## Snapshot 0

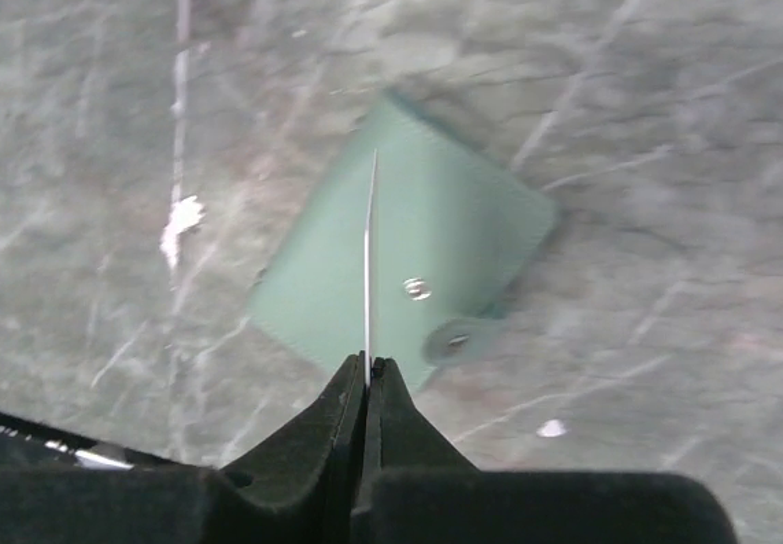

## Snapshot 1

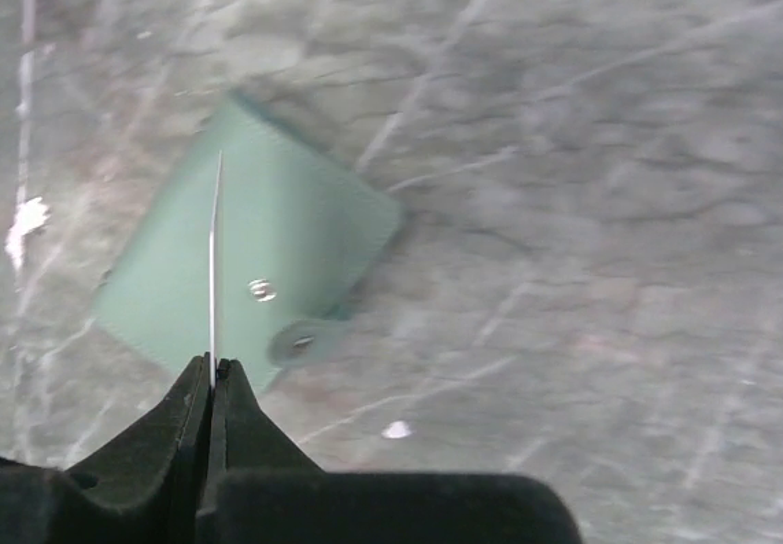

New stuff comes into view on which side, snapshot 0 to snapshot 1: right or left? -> right
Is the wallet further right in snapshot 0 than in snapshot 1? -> yes
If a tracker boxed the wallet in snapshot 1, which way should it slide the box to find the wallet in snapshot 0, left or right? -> right
